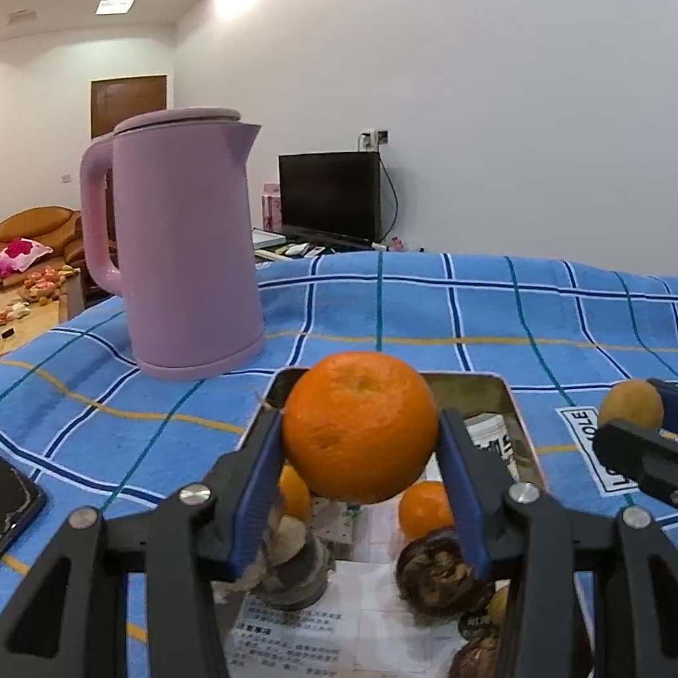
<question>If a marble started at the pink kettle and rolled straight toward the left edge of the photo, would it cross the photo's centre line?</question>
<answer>no</answer>
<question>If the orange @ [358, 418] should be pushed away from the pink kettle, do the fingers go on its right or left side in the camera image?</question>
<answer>left</answer>
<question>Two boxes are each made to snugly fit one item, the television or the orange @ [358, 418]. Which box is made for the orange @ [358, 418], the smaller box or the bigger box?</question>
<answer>the smaller box</answer>
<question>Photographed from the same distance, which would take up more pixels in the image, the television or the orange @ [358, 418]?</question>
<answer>the television</answer>
